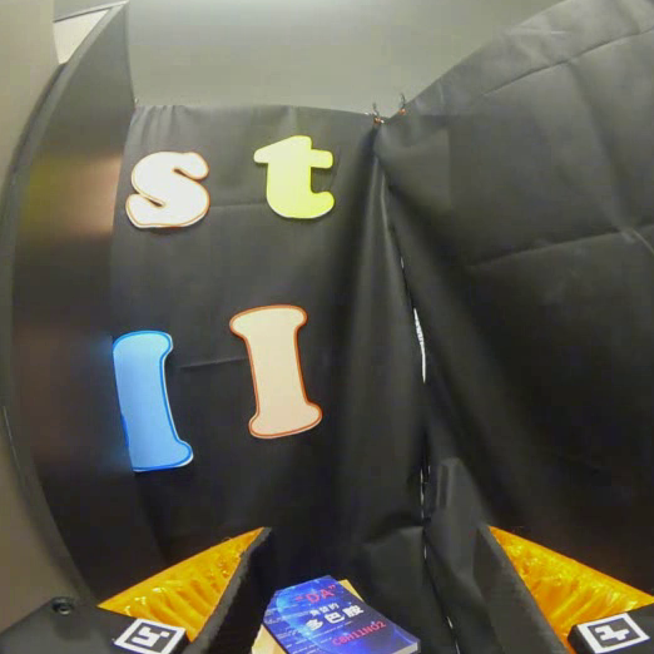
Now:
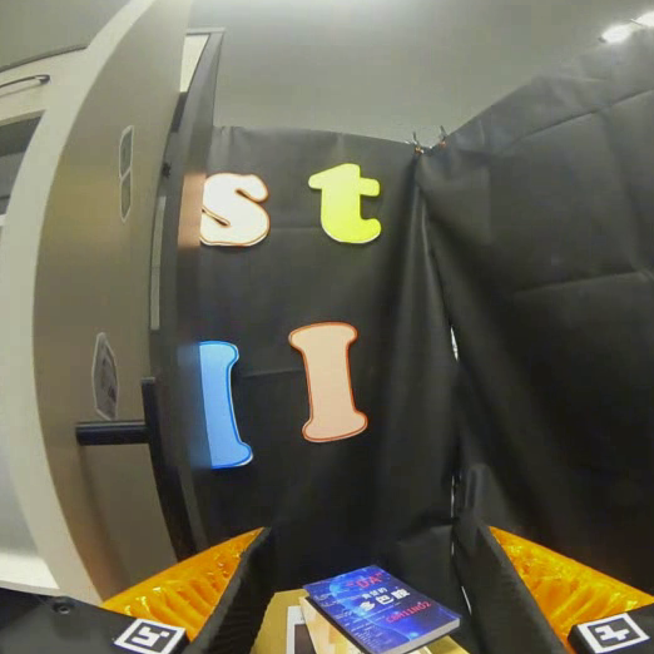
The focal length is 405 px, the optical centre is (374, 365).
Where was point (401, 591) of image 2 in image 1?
[354, 608]
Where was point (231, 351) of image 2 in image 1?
[164, 341]
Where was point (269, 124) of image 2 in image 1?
[215, 101]
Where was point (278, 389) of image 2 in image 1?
[220, 380]
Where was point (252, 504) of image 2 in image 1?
[192, 508]
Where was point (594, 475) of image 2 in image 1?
[578, 473]
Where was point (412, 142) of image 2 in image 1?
[372, 112]
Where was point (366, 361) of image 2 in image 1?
[319, 347]
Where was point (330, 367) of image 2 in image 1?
[277, 355]
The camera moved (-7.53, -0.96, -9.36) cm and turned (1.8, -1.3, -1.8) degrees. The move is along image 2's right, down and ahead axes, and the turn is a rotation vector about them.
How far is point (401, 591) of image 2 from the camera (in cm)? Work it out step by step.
Same point in image 1: (354, 608)
Lens distortion: too large to triangulate
Estimated depth ~ 57.4 cm
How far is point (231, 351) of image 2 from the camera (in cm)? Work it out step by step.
Same point in image 1: (164, 341)
Lens distortion: too large to triangulate
Estimated depth ~ 74.9 cm
